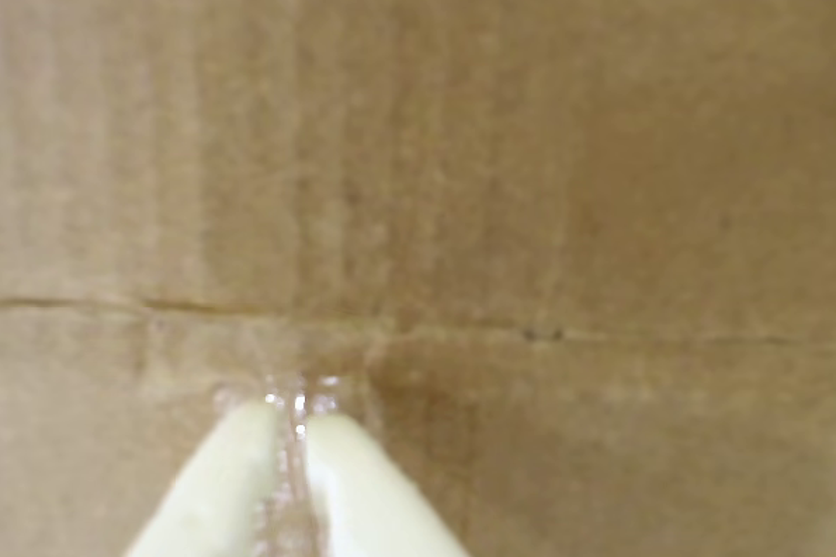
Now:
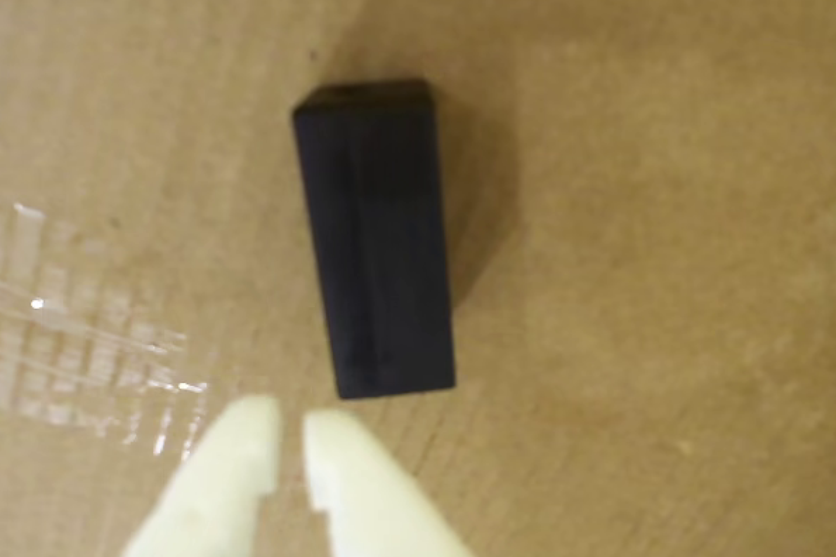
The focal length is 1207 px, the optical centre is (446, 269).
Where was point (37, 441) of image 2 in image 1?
out of view
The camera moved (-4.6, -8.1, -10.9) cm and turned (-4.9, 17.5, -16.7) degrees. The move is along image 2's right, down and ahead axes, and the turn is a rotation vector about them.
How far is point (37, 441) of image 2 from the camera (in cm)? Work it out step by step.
In image 1: out of view, so can't triangulate
Depth by eye ~ 14.8 cm
